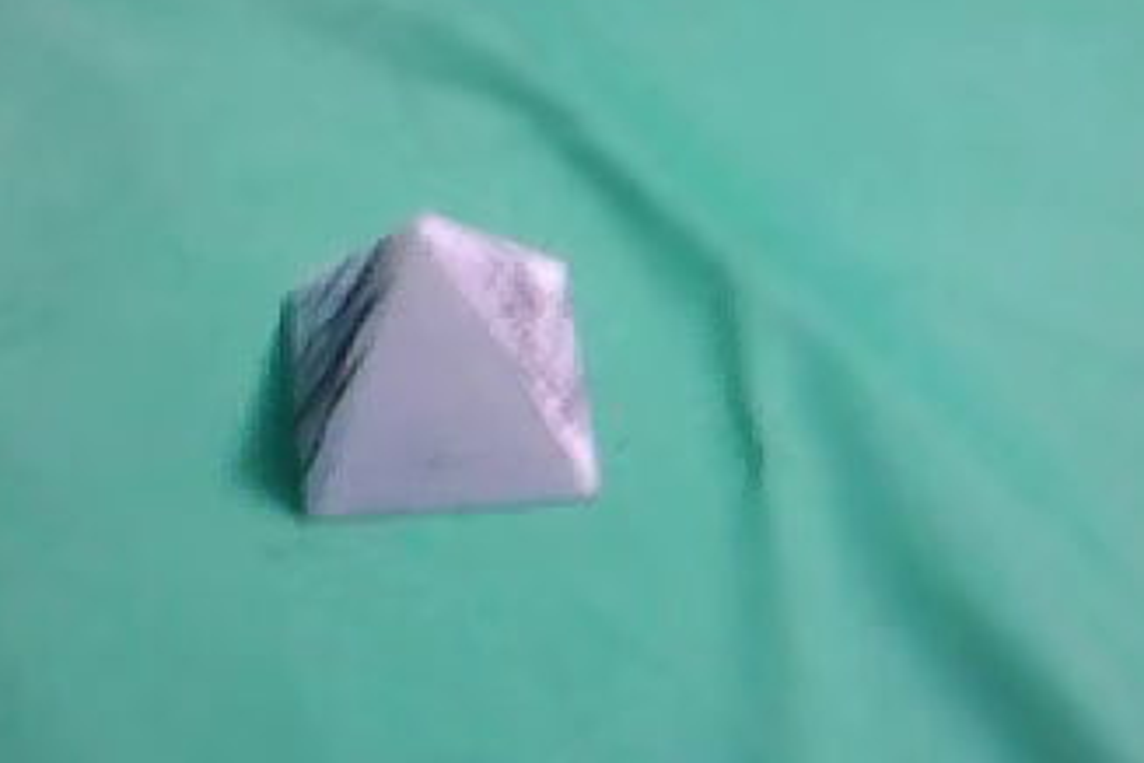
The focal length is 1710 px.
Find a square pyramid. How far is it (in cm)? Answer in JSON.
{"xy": [435, 344], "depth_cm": 32.3}
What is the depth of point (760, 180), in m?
0.388
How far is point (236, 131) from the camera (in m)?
0.394
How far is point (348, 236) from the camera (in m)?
0.378
